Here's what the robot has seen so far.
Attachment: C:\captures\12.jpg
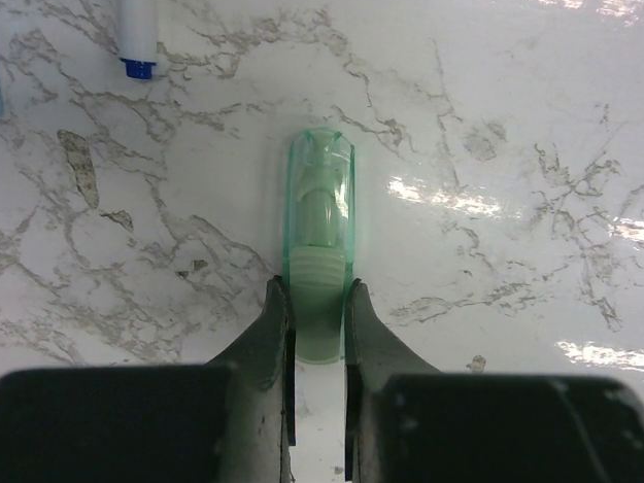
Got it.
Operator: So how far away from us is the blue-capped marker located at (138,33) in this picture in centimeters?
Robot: Roughly 11.4 cm
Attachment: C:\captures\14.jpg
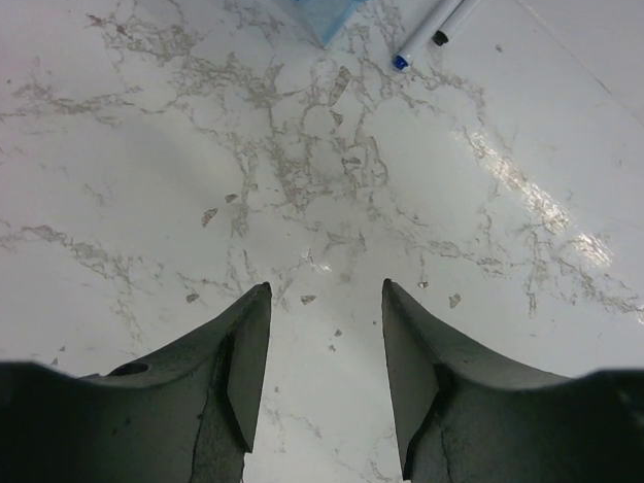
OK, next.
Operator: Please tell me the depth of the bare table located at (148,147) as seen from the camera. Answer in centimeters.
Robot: Roughly 28.5 cm
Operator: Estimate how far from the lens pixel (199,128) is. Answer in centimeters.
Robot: Roughly 28.1 cm
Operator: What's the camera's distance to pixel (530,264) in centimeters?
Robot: Roughly 27.6 cm
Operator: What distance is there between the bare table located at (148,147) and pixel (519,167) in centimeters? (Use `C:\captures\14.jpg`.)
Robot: Roughly 25.6 cm
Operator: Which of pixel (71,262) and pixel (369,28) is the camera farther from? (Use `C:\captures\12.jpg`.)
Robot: Pixel (71,262)
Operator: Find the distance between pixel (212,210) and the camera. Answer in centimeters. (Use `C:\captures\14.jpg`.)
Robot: Roughly 28.8 cm
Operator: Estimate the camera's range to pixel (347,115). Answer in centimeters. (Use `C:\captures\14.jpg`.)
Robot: Roughly 27.1 cm
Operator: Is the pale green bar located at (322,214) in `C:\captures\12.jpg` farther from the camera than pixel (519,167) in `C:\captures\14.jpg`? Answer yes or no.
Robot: No
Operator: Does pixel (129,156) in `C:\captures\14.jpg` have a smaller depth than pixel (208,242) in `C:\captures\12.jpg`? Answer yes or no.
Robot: No
